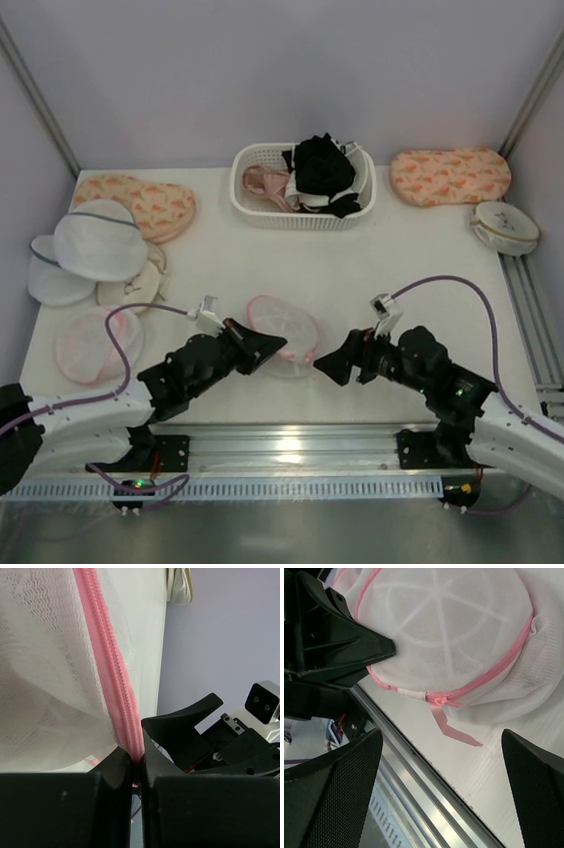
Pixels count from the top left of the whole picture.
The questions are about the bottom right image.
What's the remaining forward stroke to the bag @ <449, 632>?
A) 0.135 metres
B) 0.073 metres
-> B
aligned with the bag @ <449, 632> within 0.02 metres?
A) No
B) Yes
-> A
